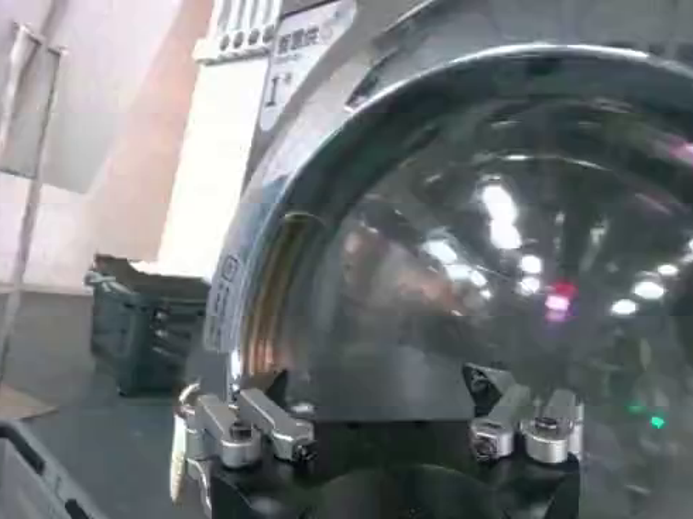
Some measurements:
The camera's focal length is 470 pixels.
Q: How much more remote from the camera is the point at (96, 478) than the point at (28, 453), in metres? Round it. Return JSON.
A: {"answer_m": 0.4}
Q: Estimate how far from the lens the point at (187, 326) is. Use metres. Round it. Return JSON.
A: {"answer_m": 1.8}
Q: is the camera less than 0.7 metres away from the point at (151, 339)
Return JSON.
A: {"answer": false}
